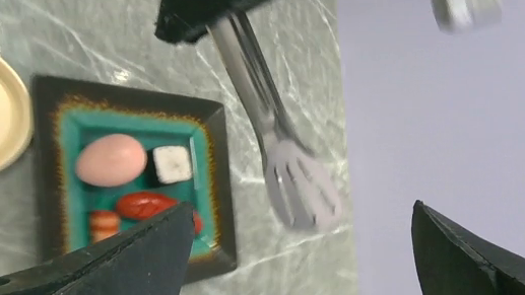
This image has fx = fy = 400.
the pink egg along-axis distance ahead of gripper = 149 mm.
the pink egg lateral position vs fingertips = Left by 176 mm.
